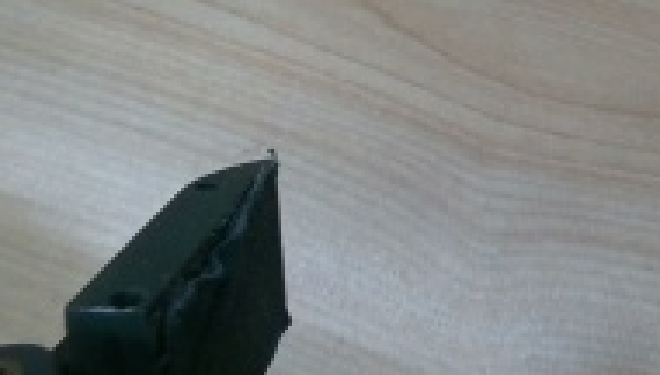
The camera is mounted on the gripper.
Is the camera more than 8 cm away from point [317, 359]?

yes

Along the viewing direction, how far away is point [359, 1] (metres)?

0.173 m

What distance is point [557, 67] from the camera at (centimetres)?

16.1 cm

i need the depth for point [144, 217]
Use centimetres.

16.2 cm

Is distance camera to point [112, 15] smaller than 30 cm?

yes

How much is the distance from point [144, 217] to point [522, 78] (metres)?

0.084 m

